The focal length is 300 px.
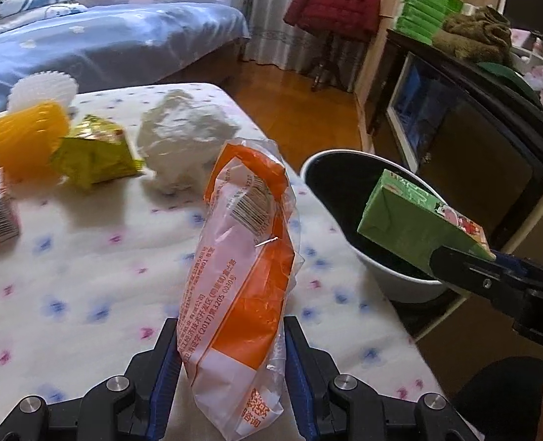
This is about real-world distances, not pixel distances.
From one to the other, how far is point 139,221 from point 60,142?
3.17 inches

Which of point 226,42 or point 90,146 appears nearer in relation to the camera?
point 90,146

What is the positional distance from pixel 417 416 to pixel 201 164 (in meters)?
0.187

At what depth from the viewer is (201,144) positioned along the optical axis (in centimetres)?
19.2

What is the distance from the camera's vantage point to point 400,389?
0.486 ft

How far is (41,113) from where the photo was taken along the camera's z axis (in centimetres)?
18.9

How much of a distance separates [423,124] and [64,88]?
0.822m

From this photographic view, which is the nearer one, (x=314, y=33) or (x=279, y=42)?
(x=314, y=33)

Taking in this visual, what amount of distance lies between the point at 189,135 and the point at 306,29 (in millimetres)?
2238

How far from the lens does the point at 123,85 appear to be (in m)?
0.728

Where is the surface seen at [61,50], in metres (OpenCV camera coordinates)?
(-0.442, -0.398, 0.479)

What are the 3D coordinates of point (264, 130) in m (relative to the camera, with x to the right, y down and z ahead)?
(-0.028, -0.425, 1.403)

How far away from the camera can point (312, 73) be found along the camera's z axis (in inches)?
91.36

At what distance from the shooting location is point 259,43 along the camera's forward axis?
88.85 inches

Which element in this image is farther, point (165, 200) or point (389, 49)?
point (389, 49)

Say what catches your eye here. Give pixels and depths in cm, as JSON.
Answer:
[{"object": "orange cup", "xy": [28, 147], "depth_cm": 18.3}, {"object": "yellow-green wrapper", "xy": [93, 154], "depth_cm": 17.8}, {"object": "carton", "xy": [415, 217], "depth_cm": 15.2}, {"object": "bin", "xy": [390, 285], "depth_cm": 23.4}, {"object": "dotted tablecloth", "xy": [28, 354], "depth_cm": 11.0}]

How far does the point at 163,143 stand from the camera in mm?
191

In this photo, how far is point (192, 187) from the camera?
0.735 feet
